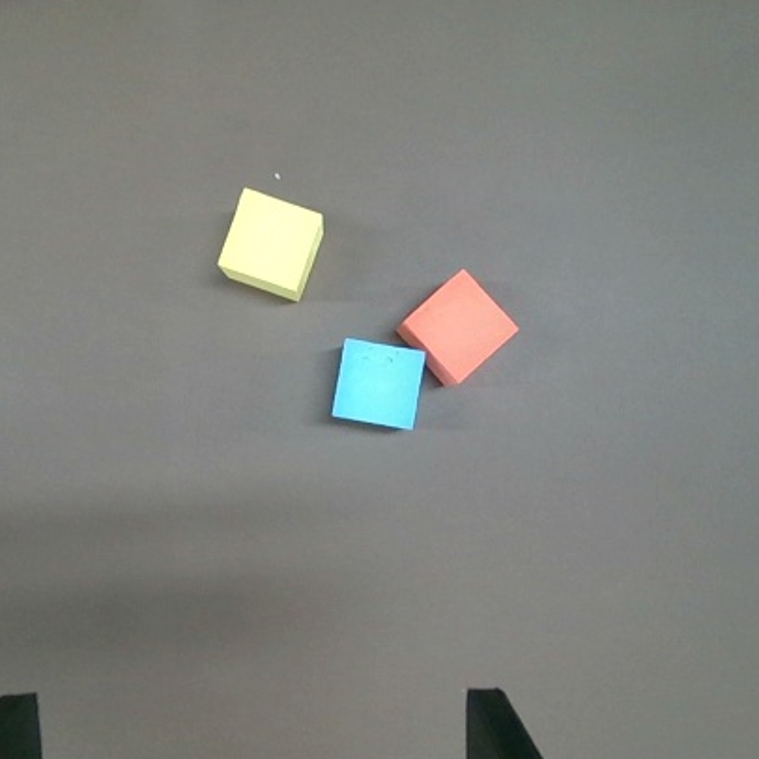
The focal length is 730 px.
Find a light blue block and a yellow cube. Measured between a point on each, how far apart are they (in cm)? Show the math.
Light blue block: pixel (378, 386), depth ≈ 53.7 cm
Yellow cube: pixel (273, 236), depth ≈ 53.4 cm
Difference in the image plane ≈ 13.5 cm
Depth difference = 53.7 - 53.4 = 0.3 cm
Distance = √(difference in the image plane² + depth difference²) = √(13.5² + 0.3²) = 13.5 cm
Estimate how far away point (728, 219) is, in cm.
57.8
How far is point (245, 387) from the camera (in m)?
0.600
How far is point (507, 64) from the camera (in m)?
0.580
